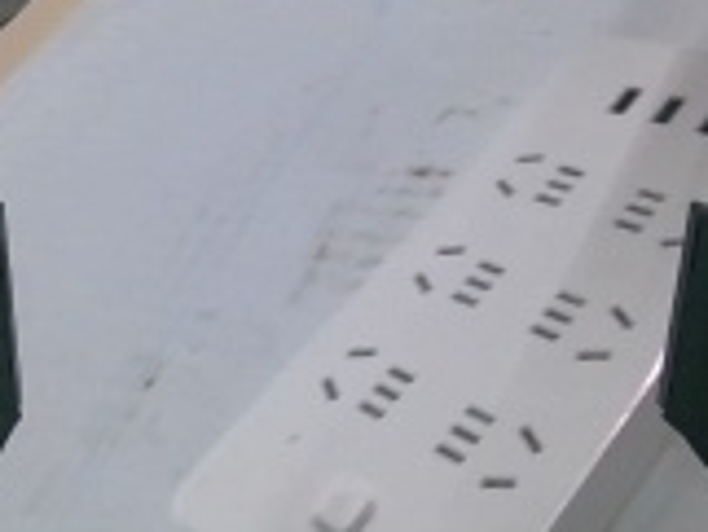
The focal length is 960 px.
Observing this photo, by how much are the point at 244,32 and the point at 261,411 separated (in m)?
0.252

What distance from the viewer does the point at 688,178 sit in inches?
10.98

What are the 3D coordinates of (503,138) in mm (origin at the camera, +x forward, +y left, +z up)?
(310, -46, 41)

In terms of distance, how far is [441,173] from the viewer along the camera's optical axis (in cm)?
35.3

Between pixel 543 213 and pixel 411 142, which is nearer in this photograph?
pixel 543 213

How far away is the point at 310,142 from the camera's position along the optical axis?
15.20 inches

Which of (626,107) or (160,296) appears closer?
(626,107)

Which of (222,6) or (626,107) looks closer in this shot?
(626,107)

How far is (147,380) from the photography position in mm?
323

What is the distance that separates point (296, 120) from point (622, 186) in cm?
15.9

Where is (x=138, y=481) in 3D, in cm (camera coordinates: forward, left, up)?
(29.5, 6.8, -6.8)

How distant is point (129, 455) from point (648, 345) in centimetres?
16.1

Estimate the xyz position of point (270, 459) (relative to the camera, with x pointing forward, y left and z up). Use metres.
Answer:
(0.251, 0.023, -0.051)

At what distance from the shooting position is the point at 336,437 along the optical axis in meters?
0.250

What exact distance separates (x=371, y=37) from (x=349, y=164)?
8.4 cm

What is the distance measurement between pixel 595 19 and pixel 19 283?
254 millimetres

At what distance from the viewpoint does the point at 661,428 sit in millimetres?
249

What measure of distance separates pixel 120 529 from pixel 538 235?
0.151 m

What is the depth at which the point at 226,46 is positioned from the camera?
1.496ft

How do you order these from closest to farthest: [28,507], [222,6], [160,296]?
[28,507]
[160,296]
[222,6]

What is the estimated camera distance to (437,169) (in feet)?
1.162

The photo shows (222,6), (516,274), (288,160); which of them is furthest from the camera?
(222,6)

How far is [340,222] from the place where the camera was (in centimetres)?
34.9
